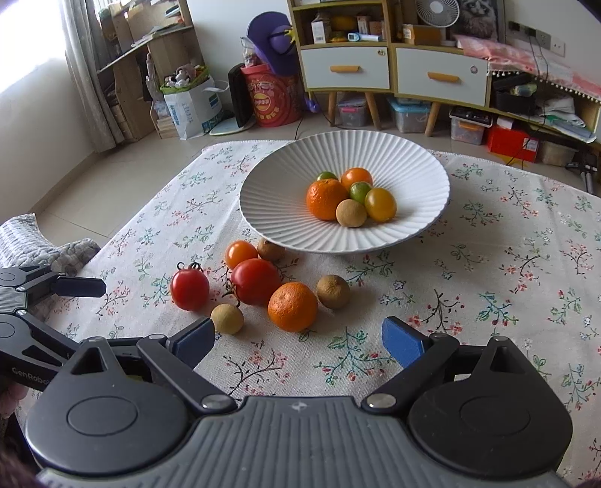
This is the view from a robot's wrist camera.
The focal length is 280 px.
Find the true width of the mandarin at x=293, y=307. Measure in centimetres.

3.6 cm, roughly.

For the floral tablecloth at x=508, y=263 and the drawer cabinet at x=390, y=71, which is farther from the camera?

The drawer cabinet, I'd say.

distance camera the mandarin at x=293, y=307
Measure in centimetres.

About 19.0 cm from the camera.

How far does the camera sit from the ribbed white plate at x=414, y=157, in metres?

The ribbed white plate at x=414, y=157 sits about 0.277 m away.

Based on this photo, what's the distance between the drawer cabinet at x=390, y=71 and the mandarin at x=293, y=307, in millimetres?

About 1055 mm, straight-line.

